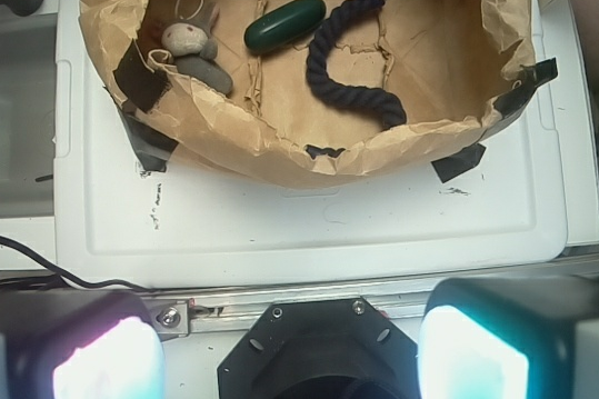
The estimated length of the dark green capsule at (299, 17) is 7 cm.
